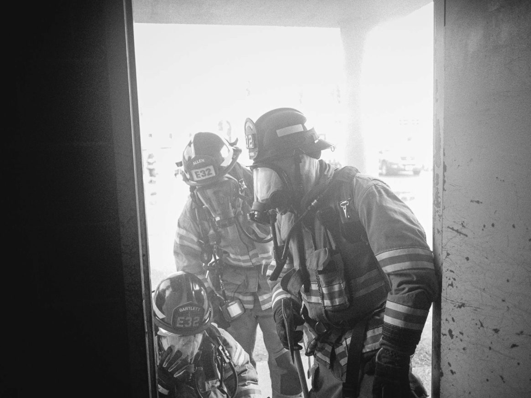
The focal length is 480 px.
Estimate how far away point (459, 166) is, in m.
0.909
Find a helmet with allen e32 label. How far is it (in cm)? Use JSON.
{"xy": [208, 159], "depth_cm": 209.6}
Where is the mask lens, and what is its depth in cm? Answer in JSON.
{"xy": [221, 200], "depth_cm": 215.9}
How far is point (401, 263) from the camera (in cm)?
116.9
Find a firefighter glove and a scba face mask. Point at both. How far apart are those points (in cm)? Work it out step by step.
Firefighter glove: pixel (288, 323), depth ≈ 152.4 cm
Scba face mask: pixel (270, 192), depth ≈ 153.4 cm
Gap in the image plane ≈ 42.2 cm
Depth gap = 153.4 - 152.4 = 1.0 cm
Distance = √(gap in the image plane² + depth gap²) = √(42.2² + 1.0²) = 42.2 cm
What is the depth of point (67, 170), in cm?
88.1
